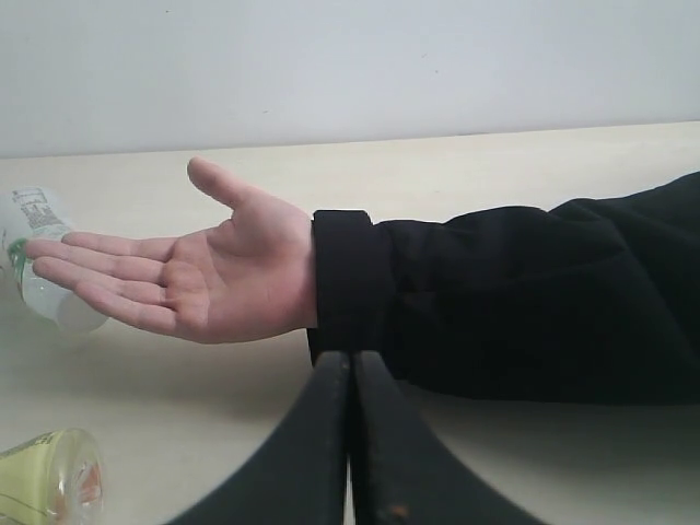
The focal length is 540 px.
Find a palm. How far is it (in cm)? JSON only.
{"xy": [187, 275], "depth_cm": 30.5}
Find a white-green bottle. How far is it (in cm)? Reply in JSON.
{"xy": [27, 219], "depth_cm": 43.0}
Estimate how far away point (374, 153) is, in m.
0.646
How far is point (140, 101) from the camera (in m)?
0.654
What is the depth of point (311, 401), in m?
0.092
